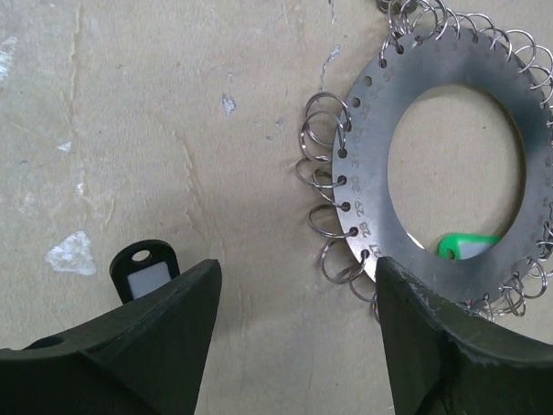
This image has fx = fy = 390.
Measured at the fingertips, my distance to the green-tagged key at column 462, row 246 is 4 in.
